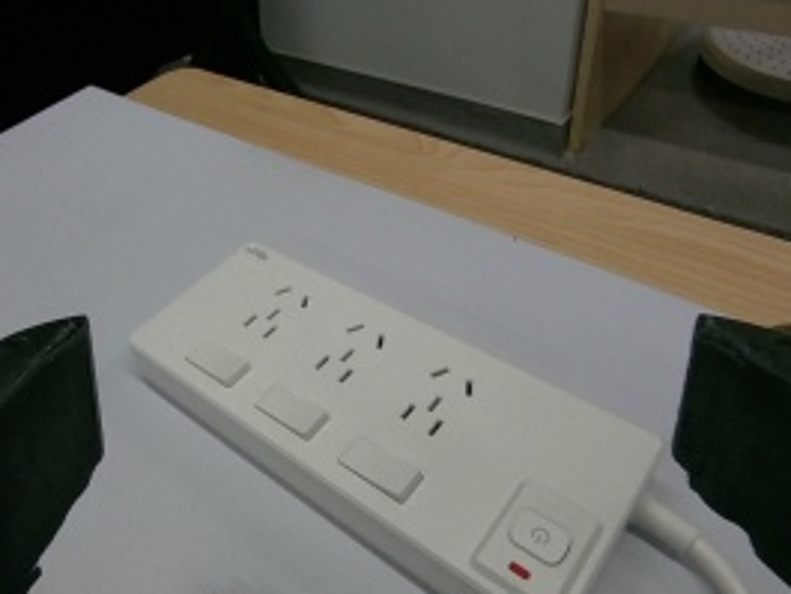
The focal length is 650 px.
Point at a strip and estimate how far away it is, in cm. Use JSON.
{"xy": [386, 434], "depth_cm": 24.6}
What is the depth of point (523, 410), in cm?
24.7
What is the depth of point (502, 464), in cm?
23.1
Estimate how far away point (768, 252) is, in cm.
35.7
